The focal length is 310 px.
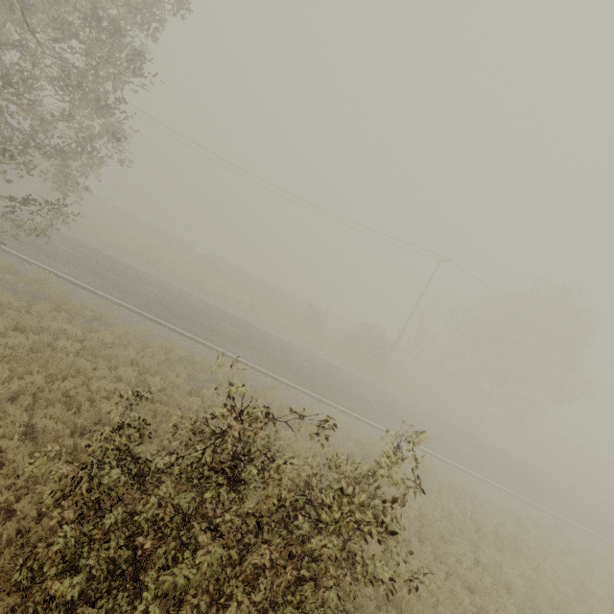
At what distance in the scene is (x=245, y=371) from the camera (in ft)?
51.1

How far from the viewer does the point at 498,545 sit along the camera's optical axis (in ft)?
37.4

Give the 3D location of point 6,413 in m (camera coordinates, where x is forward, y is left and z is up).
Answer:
(7.29, 7.14, -2.52)

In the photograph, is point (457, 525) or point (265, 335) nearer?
point (457, 525)

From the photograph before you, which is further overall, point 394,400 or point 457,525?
point 394,400

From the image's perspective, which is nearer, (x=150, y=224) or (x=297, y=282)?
(x=150, y=224)

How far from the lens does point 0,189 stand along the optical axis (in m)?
24.5

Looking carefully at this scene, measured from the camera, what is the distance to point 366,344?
2922 centimetres

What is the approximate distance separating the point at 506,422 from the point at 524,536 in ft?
77.3

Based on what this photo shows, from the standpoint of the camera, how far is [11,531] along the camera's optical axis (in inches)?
208

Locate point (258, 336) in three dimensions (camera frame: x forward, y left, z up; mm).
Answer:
(20812, 3284, -1984)

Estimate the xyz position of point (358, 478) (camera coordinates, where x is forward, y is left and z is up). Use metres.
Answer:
(4.54, -0.76, -2.53)

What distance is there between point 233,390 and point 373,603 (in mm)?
6415

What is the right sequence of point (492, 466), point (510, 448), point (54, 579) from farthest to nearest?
point (510, 448), point (492, 466), point (54, 579)

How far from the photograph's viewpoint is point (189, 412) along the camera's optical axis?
10859 millimetres

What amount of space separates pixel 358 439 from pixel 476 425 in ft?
57.6

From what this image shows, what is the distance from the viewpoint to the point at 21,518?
5656 mm

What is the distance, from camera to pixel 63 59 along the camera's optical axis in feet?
29.5

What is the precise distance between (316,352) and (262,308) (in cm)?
757

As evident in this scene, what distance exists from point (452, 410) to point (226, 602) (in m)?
28.5

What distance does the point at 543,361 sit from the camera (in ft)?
88.1

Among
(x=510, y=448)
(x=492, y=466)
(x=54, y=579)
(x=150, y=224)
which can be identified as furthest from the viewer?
(x=150, y=224)
